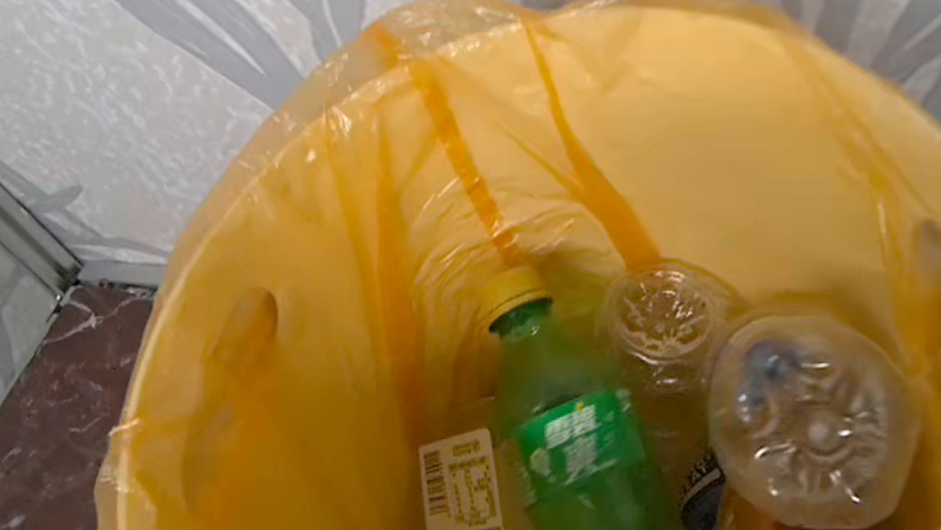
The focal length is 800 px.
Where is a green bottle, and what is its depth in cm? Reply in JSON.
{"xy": [590, 514], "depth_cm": 32.6}
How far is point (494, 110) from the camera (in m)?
0.341
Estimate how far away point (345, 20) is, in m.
0.479
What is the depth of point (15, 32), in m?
0.568
